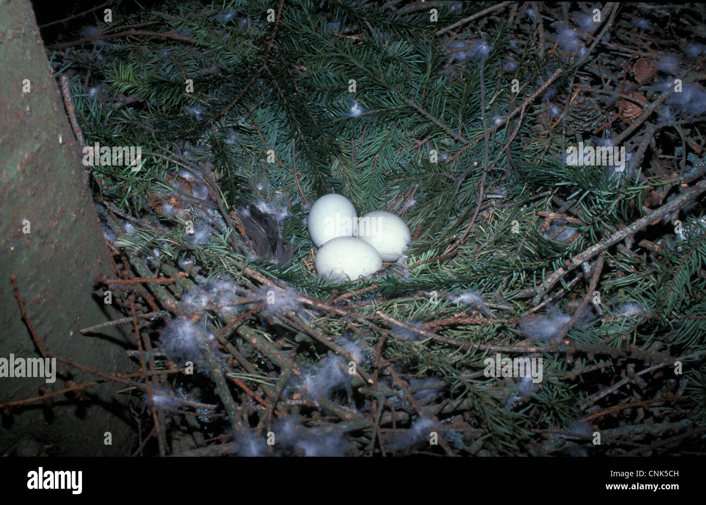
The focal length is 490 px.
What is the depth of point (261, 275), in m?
0.378
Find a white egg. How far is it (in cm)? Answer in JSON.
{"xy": [346, 259], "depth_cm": 42.3}
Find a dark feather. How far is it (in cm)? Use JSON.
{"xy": [265, 235], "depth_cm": 48.3}
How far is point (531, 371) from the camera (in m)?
0.335
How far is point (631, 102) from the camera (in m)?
0.452
